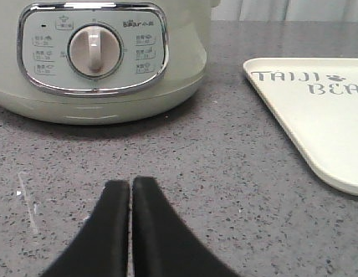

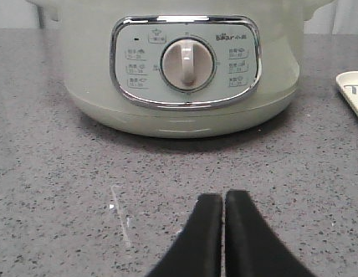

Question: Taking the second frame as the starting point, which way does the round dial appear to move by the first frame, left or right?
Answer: Left.

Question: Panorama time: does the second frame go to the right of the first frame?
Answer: No.

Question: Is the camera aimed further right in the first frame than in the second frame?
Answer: Yes.

